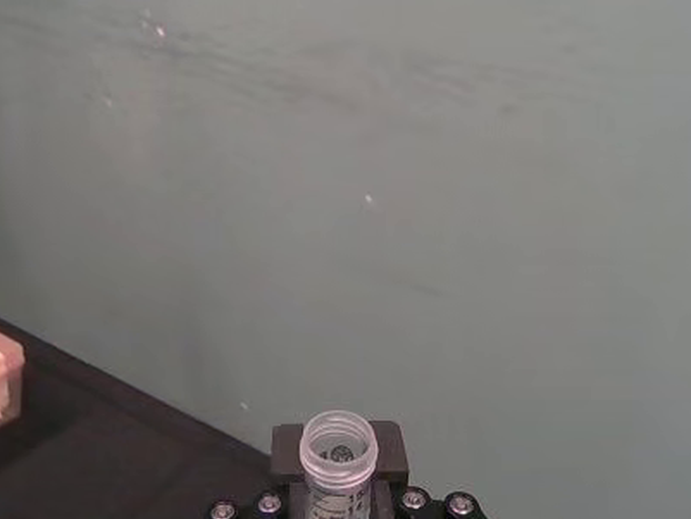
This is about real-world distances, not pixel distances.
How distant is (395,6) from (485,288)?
0.31m

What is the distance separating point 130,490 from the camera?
1.387ft

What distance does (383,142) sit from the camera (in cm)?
72.1

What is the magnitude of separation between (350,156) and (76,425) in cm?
40.8

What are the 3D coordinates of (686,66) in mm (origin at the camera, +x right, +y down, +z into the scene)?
(287, -163, 574)

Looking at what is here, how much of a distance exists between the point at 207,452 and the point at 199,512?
0.168 ft

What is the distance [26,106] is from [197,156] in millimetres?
293

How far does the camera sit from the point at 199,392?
37.86 inches

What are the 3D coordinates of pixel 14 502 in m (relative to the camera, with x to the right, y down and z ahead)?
(-0.194, 0.143, 0.397)

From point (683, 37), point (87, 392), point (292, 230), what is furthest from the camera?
point (292, 230)

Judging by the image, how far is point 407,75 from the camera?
0.69 metres

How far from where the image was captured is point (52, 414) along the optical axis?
0.46 m

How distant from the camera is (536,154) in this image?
2.153 ft

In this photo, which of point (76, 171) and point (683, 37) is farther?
point (76, 171)

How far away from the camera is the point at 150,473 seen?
0.44m

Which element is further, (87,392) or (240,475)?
(87,392)

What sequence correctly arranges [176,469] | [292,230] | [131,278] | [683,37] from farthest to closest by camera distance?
[131,278] > [292,230] > [683,37] > [176,469]

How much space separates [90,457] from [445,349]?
436mm

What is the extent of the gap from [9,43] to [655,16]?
80.2 cm

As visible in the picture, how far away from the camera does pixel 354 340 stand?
0.82m

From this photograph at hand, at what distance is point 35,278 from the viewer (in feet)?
3.37

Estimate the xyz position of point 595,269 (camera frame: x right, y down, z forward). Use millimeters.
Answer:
(240, 9, 671)

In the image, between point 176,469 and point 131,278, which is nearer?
point 176,469
